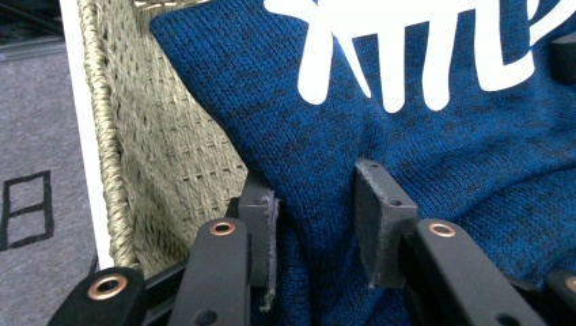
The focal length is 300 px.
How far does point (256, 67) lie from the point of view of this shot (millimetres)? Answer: 81 millimetres
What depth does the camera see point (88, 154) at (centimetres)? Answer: 23.5 centimetres
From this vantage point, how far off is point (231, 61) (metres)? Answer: 0.079 metres
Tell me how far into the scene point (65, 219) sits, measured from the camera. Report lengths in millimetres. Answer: 799 millimetres
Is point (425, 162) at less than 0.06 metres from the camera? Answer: no
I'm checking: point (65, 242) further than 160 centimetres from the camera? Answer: no
